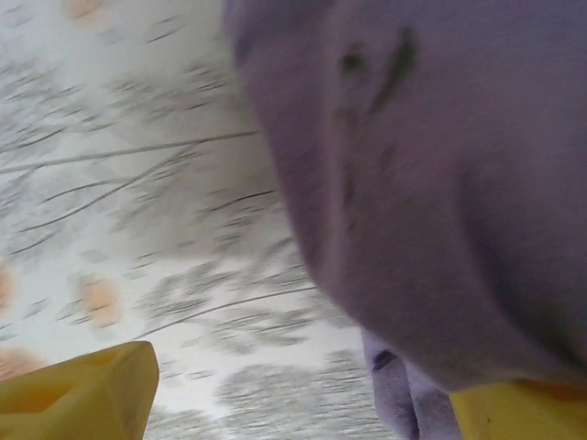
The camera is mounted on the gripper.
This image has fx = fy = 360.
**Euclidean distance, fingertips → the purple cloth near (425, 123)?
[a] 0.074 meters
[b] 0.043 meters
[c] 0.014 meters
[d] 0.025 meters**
a

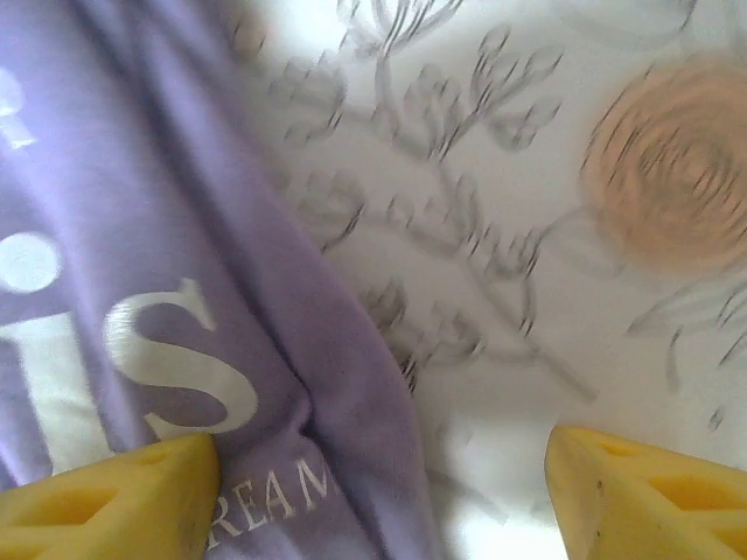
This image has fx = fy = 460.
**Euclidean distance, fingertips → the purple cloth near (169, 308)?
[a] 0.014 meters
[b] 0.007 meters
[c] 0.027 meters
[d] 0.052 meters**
d

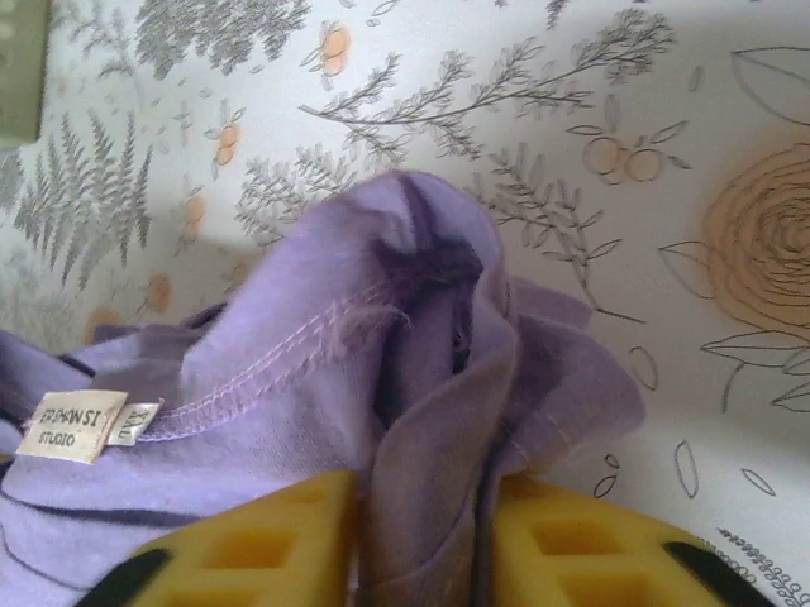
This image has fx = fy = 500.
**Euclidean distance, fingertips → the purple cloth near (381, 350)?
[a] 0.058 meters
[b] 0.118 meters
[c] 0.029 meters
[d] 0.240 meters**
c

